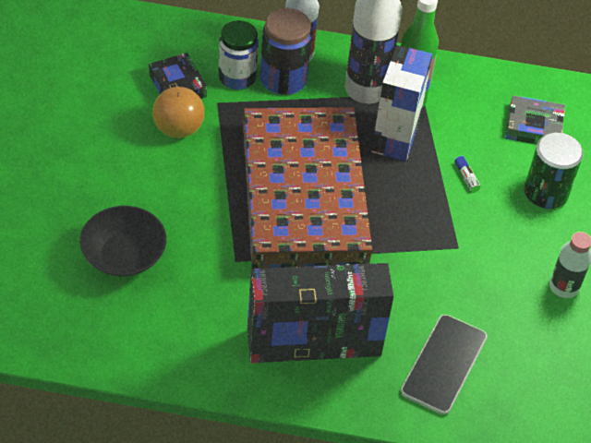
Depth of the can near (553, 170) from the viewer?
=> around 7.0ft
Find the depth of the box near (401, 102).
=> around 7.1ft
If you measured straight from the bowl near (123, 240) to the jar near (285, 51) with a ruler, what would you get?
=> around 1.4ft
Which is farther out, the point at (346, 27) or the jar near (285, 51)?
=> the point at (346, 27)
